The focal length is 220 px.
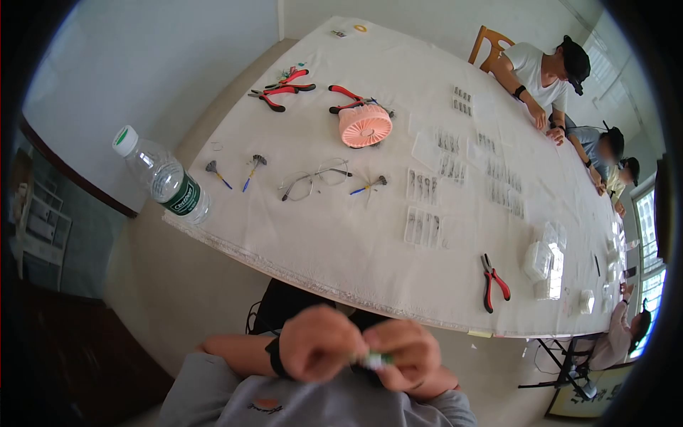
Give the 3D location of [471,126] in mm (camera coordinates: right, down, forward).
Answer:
(364, -226, 491)

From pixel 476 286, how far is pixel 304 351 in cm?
35.9

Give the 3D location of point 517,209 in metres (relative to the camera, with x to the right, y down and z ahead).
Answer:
(0.447, 0.001, 0.412)

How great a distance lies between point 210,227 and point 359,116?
0.307 metres

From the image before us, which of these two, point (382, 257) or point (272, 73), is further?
point (272, 73)

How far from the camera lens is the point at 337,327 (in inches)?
5.49

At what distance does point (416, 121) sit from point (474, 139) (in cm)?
17.9

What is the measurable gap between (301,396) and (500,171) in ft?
2.033

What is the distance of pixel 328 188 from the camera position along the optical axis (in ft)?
1.240

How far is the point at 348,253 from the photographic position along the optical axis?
346 mm

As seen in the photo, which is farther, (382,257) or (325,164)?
(325,164)

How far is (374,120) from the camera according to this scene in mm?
318

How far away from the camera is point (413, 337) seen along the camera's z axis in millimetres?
145

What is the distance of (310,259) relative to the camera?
1.104 ft

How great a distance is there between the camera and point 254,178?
0.370 m

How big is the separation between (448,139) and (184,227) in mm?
592

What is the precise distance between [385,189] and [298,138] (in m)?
0.194

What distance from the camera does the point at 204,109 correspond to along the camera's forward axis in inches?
53.18

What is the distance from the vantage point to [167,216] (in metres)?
0.324

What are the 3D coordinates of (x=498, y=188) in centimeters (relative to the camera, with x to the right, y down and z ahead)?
(38.6, -5.0, 42.7)
